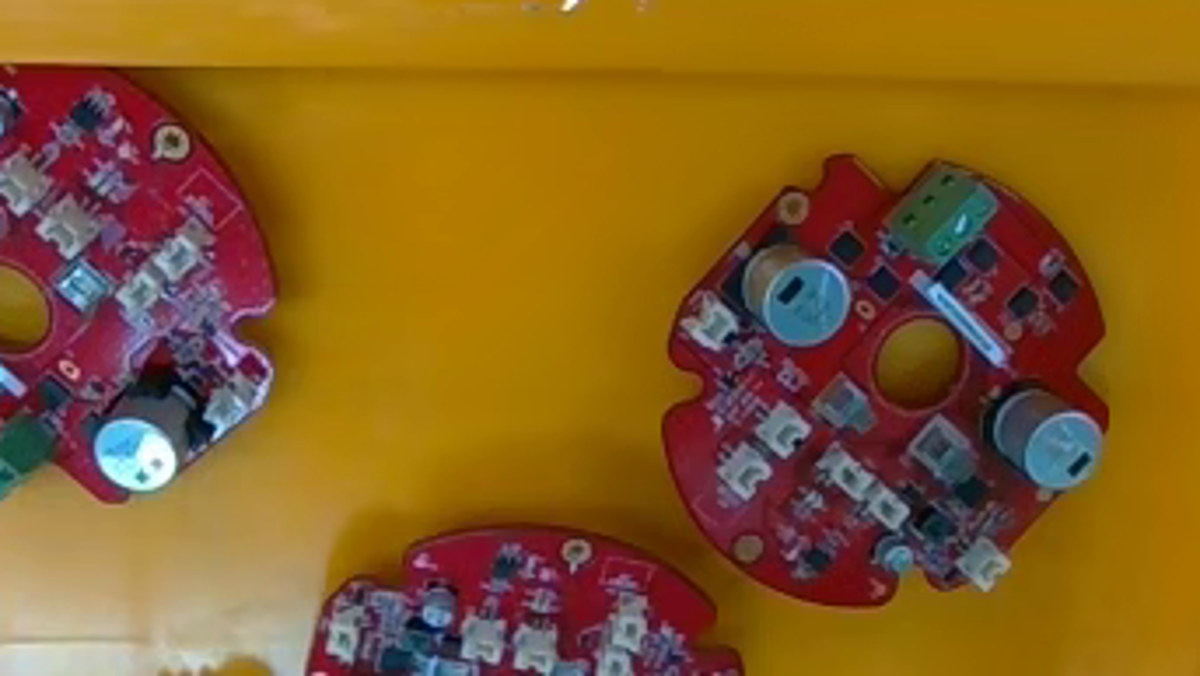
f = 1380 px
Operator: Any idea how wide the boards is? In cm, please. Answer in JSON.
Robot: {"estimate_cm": 9.0}
